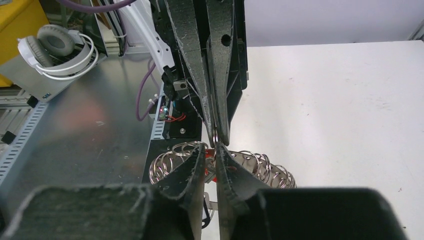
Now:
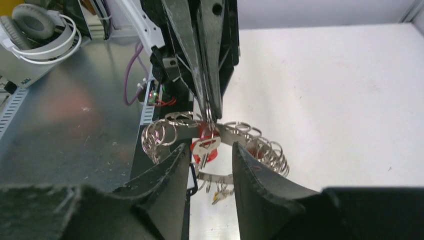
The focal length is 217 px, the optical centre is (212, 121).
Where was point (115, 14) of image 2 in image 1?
[129, 32]
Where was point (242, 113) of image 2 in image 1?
[251, 129]
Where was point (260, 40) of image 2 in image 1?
[269, 57]
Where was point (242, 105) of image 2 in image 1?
[250, 121]
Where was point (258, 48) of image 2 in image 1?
[267, 65]
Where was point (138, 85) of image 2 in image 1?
[150, 100]
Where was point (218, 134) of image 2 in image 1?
moved
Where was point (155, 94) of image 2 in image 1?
[165, 109]
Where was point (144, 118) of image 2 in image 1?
[155, 133]
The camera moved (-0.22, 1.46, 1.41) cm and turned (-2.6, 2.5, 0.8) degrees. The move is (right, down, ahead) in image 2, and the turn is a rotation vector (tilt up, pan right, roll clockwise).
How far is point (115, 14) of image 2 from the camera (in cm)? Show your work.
Match in image 1: (129, 32)
Lens distortion: small
Without the rotation = (129, 32) rotated by (2.6, -2.5, -0.8) degrees = (115, 20)
Disparity in y = 20 - 14 = 6 px, too small to triangulate
Estimated depth ≈ 70.0 cm
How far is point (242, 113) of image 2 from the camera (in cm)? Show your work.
Match in image 1: (251, 129)
Lens distortion: small
Without the rotation = (251, 129) rotated by (2.6, -2.5, -0.8) degrees = (241, 119)
Disparity in y = 119 - 113 = 6 px, too small to triangulate
Estimated depth ≈ 52.3 cm
